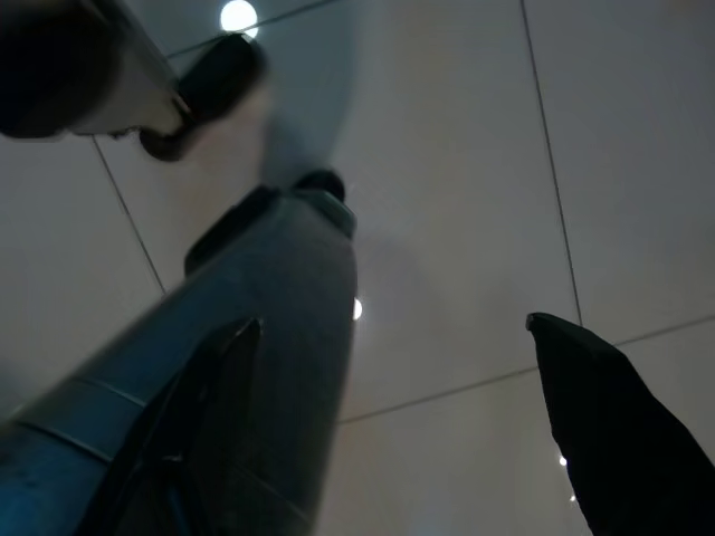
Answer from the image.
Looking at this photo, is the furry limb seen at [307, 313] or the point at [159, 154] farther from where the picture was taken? not in this picture
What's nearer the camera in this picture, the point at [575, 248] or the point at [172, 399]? the point at [172, 399]
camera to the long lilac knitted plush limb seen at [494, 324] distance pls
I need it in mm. not in frame
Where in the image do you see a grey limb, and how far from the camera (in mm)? [256, 335], 107 millimetres
